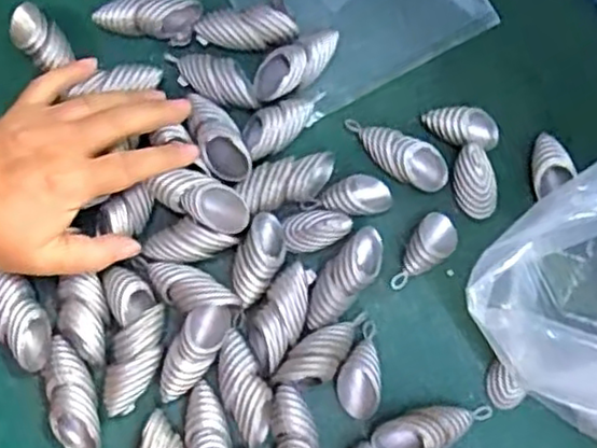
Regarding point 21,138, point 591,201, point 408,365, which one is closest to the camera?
point 591,201

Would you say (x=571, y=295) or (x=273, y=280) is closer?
(x=571, y=295)

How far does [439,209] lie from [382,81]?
9.3 centimetres

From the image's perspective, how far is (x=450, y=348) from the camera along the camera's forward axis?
1.482 feet

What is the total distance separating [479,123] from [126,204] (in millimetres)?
224

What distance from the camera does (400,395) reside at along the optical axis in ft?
1.45

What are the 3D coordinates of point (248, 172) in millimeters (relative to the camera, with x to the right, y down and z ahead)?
(-30, -31, 441)

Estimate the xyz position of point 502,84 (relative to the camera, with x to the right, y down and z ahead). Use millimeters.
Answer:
(137, -94, 499)

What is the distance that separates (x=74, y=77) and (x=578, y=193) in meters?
0.29

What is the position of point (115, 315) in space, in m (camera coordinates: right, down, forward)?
(-0.106, 0.053, 0.418)

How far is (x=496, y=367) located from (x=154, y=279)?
21.0 cm

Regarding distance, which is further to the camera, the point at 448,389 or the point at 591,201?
the point at 448,389

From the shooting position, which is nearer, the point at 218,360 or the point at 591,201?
the point at 591,201

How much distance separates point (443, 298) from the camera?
458 mm

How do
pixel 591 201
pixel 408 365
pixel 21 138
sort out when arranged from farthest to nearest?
pixel 408 365 → pixel 21 138 → pixel 591 201

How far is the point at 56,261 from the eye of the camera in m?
0.40

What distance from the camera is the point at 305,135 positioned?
0.47m

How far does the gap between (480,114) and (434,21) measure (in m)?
0.07

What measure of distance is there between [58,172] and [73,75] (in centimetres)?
6.9

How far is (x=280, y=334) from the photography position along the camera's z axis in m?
0.43

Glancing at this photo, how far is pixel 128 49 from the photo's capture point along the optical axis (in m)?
0.47

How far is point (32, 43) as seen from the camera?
445 mm

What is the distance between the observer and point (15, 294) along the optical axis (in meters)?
0.42
